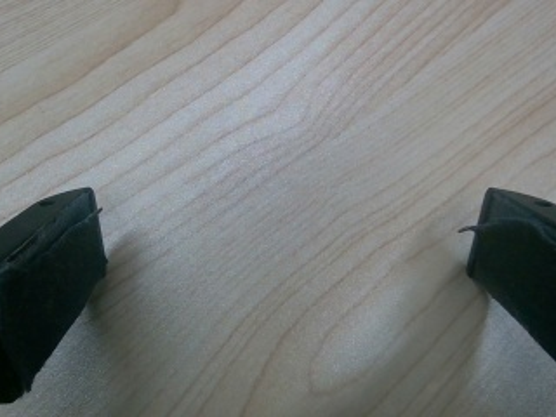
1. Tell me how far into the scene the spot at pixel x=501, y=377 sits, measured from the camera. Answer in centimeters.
9.0 centimeters
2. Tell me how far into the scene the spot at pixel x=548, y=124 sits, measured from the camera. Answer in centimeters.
11.9 centimeters
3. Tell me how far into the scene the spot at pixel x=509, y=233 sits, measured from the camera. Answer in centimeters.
7.6 centimeters
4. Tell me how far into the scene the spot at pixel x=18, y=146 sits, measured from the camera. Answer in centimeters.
10.5 centimeters
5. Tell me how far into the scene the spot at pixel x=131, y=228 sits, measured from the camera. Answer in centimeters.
9.8 centimeters
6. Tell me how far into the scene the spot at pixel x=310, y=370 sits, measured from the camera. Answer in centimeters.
8.8 centimeters
